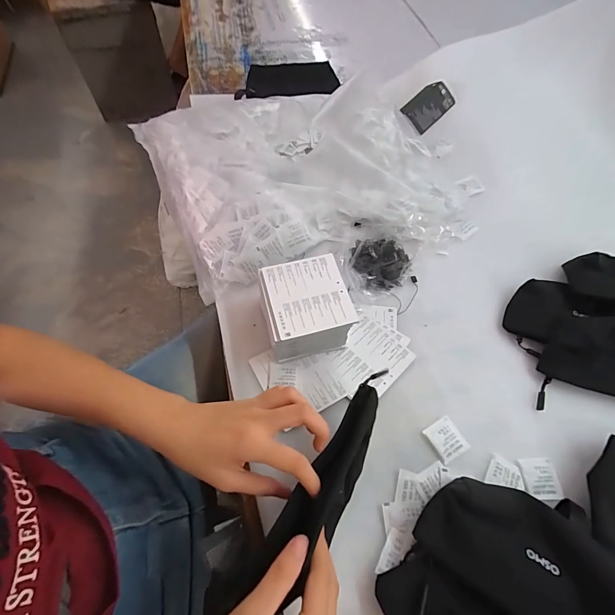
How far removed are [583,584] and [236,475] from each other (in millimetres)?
303

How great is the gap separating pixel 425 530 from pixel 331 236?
387 mm

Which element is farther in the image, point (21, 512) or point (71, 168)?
point (71, 168)

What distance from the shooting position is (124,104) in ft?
5.39

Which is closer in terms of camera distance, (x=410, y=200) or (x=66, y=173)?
(x=410, y=200)

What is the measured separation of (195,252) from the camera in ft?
1.62

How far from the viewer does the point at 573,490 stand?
372mm

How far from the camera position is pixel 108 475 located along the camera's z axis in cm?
33.7

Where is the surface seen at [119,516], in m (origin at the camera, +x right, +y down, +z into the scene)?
(-0.166, 0.184, 0.302)

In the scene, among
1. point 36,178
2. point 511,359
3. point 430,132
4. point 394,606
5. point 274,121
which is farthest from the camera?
point 36,178

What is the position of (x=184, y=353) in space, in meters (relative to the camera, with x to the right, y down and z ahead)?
(-0.179, 0.068, 0.500)

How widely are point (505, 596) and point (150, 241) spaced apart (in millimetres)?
1505

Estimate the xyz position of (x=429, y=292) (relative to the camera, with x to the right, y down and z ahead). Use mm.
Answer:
(177, -22, 495)

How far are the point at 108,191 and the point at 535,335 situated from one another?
1.78 metres

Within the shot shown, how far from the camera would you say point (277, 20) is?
95.2 cm

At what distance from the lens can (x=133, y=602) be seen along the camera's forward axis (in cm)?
29.9

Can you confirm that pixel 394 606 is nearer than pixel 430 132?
Yes

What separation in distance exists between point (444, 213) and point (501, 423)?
1.054ft

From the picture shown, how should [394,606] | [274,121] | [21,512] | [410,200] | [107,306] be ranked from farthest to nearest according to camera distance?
[107,306] → [274,121] → [410,200] → [394,606] → [21,512]

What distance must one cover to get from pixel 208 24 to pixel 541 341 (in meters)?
1.03

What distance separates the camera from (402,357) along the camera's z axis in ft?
1.44

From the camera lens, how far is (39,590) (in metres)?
0.22

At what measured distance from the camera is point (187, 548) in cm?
37.7
